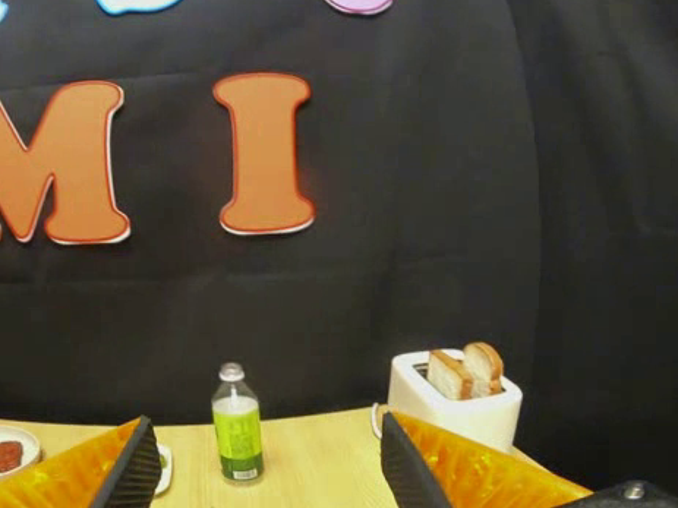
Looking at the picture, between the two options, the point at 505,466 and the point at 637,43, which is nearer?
the point at 505,466

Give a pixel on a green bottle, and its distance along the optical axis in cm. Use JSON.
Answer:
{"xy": [236, 425], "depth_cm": 54.3}

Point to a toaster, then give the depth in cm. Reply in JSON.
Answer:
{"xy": [451, 397], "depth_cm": 50.3}

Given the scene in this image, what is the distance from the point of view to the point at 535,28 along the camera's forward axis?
0.840 meters

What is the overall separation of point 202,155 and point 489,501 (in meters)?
0.733

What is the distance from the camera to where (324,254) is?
812 millimetres

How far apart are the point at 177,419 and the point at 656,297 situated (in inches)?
35.29

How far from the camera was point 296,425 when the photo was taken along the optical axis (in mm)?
761

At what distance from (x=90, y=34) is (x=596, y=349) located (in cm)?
114.1

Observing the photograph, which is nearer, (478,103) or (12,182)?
(12,182)

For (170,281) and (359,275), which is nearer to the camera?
(170,281)

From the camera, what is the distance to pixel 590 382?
80.1 cm

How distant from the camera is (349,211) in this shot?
81.3cm

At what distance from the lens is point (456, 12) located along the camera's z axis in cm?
82.8

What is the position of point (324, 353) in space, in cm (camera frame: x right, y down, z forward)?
(-2.3, 20.7, 84.0)

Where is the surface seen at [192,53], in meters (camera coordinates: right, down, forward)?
(-0.241, -0.387, 0.698)

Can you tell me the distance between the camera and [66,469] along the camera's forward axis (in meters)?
0.100

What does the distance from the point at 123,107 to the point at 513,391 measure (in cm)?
74.5

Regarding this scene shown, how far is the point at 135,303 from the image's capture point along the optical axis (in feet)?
2.430
